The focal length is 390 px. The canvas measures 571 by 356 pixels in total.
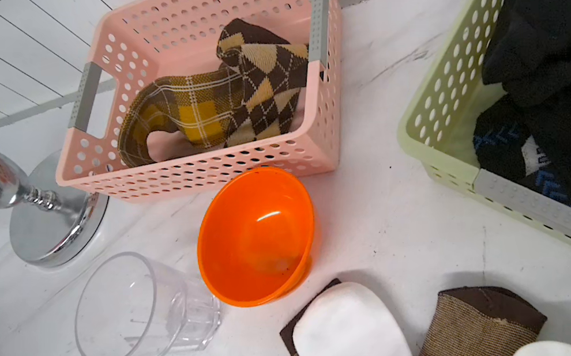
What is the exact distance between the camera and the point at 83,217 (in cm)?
51.5

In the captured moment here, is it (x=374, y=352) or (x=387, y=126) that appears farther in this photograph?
(x=387, y=126)

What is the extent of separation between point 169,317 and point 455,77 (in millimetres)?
287

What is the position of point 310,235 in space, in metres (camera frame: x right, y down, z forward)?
(0.020, 0.042, 0.299)

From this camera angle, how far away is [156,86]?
431mm

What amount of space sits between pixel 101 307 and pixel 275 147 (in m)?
0.196

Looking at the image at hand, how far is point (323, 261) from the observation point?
0.350 meters

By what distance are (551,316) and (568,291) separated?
0.022m

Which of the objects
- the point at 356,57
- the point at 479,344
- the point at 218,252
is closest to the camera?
the point at 479,344

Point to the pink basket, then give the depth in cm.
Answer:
[203,177], 40.9 cm

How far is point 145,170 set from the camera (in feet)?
1.275

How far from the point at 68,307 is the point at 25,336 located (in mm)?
69

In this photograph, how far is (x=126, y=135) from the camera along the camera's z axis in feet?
1.417

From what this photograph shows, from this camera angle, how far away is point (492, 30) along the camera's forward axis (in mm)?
307

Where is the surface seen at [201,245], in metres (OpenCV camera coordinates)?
(-0.069, 0.055, 0.350)

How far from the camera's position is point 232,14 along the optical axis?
48.6cm

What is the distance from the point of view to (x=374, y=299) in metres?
0.299

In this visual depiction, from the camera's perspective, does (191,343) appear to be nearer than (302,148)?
No
